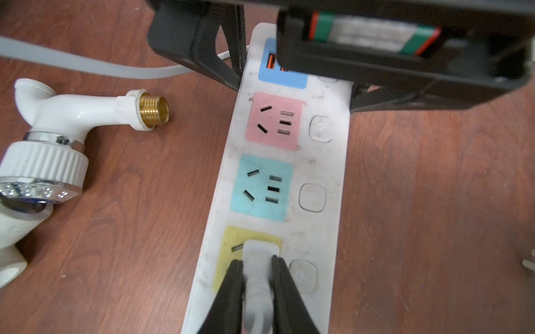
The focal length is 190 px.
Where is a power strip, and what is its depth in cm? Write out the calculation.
Pixel: (277, 194)
Edge pixels: (218, 176), (340, 204)
Size in the image = √((340 - 218)² + (204 - 176)²) = 125 px
Real size ≈ 7.6 cm
Distance from the camera = focal length · real size / size in the image = 190 · 7.6 / 125 = 11.6 cm
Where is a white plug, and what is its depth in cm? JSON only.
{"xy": [259, 251], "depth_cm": 9.6}
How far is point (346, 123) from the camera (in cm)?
12.3
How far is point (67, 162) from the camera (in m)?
0.118
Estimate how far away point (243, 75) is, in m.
0.127
